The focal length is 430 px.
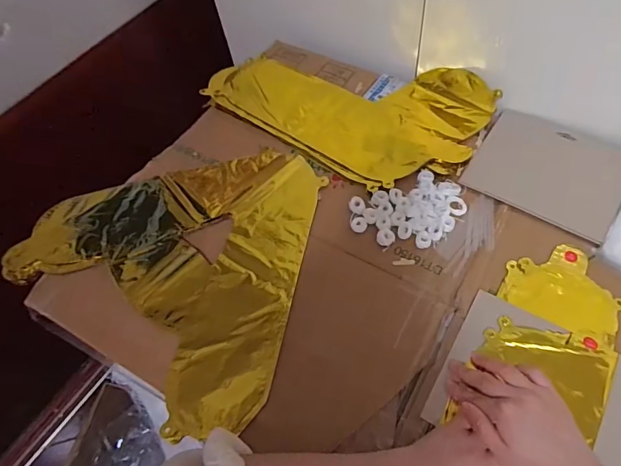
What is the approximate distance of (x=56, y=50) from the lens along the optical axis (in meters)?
0.900

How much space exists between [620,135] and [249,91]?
22.15 inches

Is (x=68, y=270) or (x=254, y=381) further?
(x=68, y=270)

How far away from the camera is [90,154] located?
970 millimetres

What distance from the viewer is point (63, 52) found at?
91.3 centimetres

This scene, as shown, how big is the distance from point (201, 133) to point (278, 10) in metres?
0.293

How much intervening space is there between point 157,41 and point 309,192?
0.710m

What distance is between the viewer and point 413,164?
0.599 metres

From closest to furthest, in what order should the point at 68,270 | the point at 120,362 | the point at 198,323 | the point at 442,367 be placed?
the point at 442,367, the point at 198,323, the point at 68,270, the point at 120,362

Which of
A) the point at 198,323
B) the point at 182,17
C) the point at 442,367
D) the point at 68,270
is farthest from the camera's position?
the point at 182,17

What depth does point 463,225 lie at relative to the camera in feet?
1.781

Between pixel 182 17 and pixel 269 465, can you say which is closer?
pixel 269 465

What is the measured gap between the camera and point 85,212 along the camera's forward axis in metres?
0.626

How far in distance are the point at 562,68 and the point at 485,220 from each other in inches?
10.16

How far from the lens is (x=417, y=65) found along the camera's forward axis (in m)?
0.684

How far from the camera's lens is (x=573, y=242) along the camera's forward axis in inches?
20.49

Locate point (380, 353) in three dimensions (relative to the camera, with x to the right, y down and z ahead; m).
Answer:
(0.080, 0.137, 0.480)

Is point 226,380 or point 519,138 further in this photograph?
point 519,138

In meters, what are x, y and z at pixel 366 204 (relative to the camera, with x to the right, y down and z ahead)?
(0.076, -0.037, 0.572)

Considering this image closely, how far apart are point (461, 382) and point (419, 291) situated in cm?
11.6

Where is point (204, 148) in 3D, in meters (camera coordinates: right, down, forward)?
(-0.160, -0.128, 0.681)

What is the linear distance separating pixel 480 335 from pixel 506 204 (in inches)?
7.44

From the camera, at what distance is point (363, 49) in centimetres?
72.9
